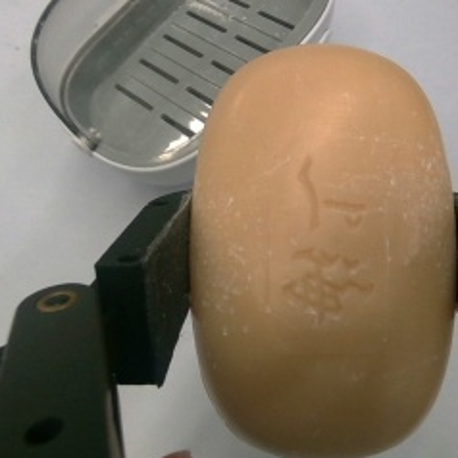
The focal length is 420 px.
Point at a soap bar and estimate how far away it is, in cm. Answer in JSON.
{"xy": [324, 249], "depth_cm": 7.7}
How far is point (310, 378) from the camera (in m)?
0.077
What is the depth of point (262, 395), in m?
0.078
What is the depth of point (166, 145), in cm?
17.2
